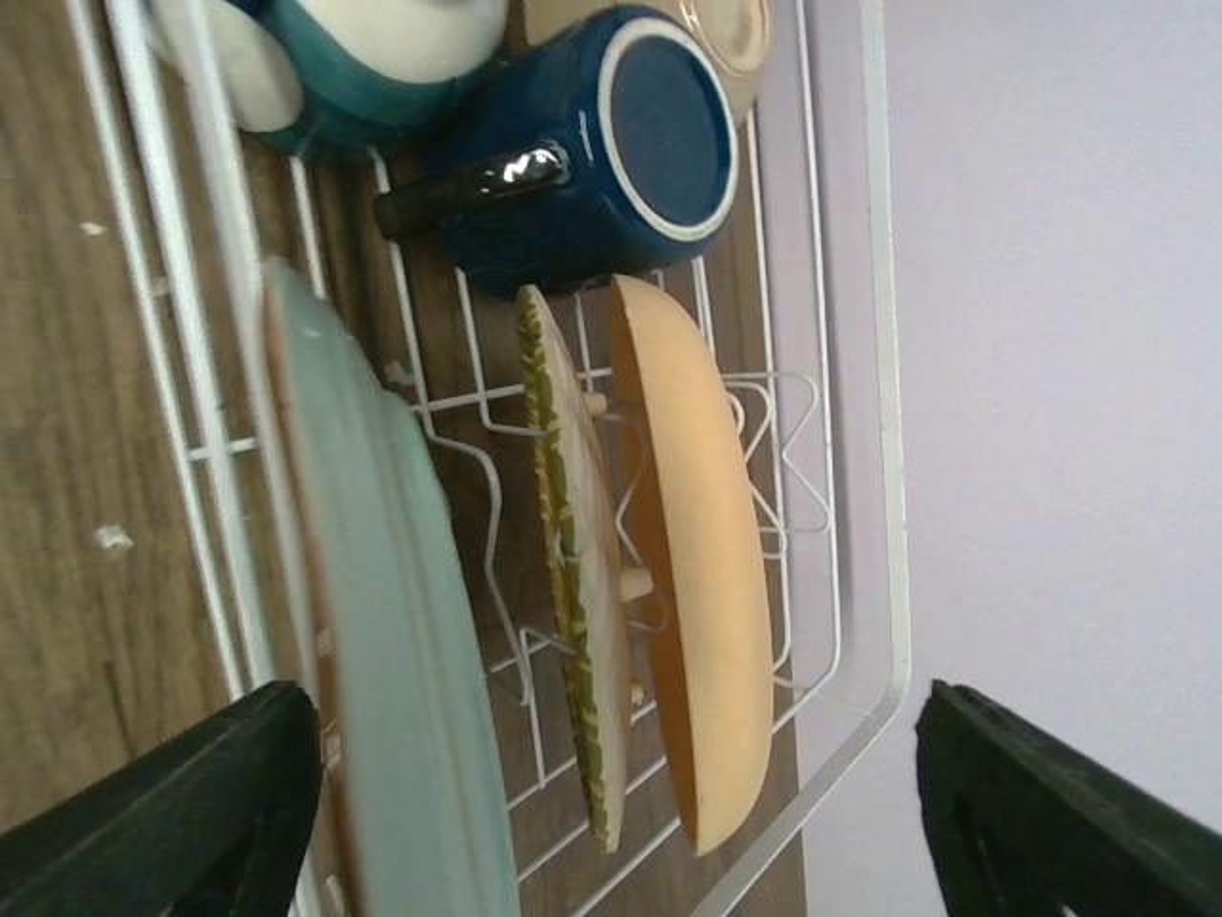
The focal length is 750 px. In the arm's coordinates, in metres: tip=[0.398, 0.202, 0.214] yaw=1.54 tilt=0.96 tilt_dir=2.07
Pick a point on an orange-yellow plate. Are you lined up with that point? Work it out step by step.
Orange-yellow plate: at (697, 574)
Spot straight below the gripper: (115, 567)
Gap right in the image ~ 0.077 m
Gap up in the image ~ 0.006 m
Image right, in the arm's axes = (cos(yaw), sin(yaw)) = (cos(1.54), sin(1.54)) = (0.031, 1.000)
Image up, in the arm's axes = (-sin(yaw), cos(yaw)) = (-1.000, 0.031)
Move = gap right * image right + gap up * image up = 0.077 * (0.031, 1.000) + 0.006 * (-1.000, 0.031) = (-0.004, 0.077) m
Goal = tip + move = (0.398, 0.202) + (-0.004, 0.077) = (0.394, 0.279) m
Length of the move = sqrt((-0.004)**2 + 0.077**2) = 0.077 m
Lined up (within 0.02 m)? 0.077 >= 0.02, so no
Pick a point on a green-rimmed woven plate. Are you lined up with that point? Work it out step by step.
Green-rimmed woven plate: at (573, 612)
Spot straight below the gripper: (115, 567)
Gap right in the image ~ 0.049 m
Gap up in the image ~ 0.000 m
Image right, in the arm's axes = (cos(yaw), sin(yaw)) = (cos(1.54), sin(1.54)) = (0.031, 1.000)
Image up, in the arm's axes = (-sin(yaw), cos(yaw)) = (-1.000, 0.031)
Move = gap right * image right + gap up * image up = 0.049 * (0.031, 1.000) + 0.000 * (-1.000, 0.031) = (0.002, 0.049) m
Goal = tip + move = (0.398, 0.202) + (0.002, 0.049) = (0.400, 0.251) m
Length of the move = sqrt(0.002**2 + 0.049**2) = 0.049 m
Lined up (within 0.02 m)? 0.049 >= 0.02, so no
